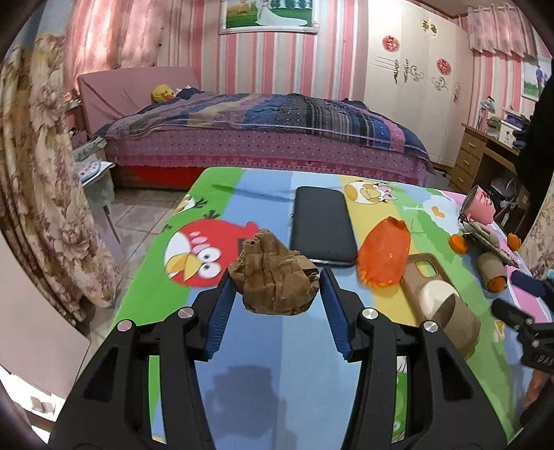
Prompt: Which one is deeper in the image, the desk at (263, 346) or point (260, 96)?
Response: point (260, 96)

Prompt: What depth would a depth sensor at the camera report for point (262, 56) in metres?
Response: 2.23m

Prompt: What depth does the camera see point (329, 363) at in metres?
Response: 0.14m

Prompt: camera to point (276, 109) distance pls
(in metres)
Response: 1.04m

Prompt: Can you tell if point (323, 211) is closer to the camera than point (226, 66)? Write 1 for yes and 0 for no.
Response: 1

